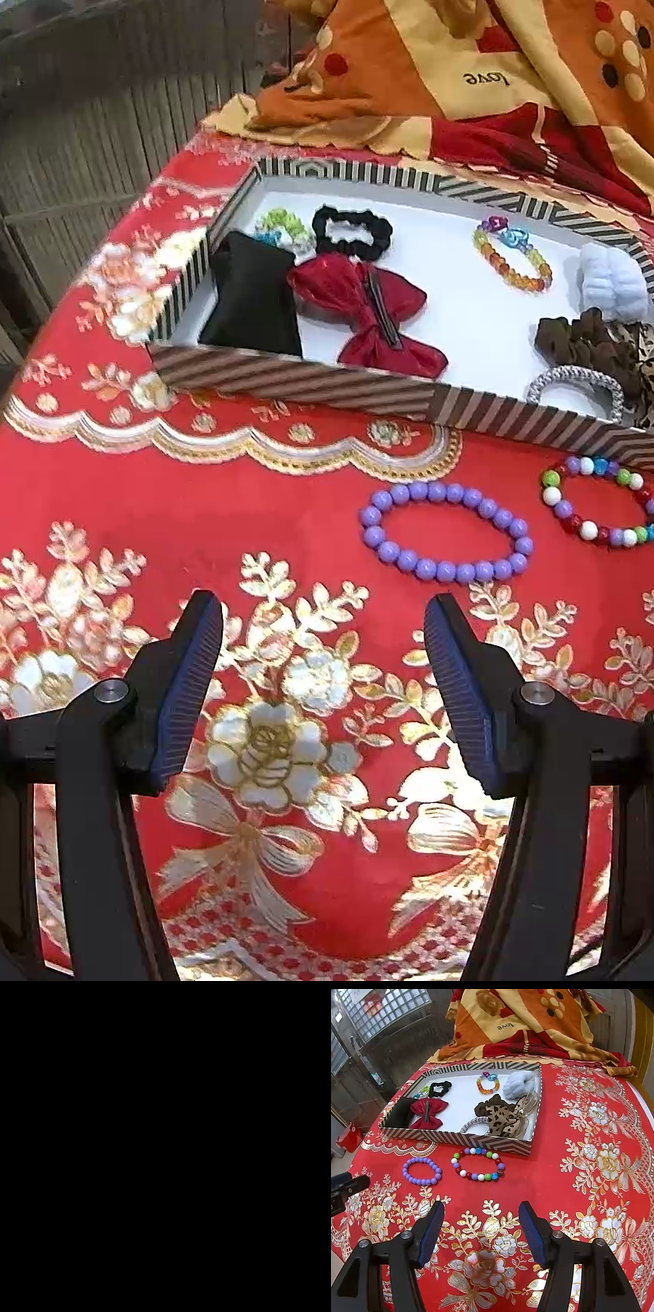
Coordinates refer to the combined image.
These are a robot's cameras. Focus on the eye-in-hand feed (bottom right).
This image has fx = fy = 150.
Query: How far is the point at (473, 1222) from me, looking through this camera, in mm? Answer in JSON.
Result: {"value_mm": 178}
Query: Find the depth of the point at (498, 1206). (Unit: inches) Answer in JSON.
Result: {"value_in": 7.3}
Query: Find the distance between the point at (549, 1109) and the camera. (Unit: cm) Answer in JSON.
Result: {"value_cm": 26.5}
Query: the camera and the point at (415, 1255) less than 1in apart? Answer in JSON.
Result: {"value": false}
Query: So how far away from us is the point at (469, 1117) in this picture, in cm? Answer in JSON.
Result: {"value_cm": 27.9}
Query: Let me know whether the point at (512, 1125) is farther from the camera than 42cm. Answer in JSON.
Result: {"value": false}
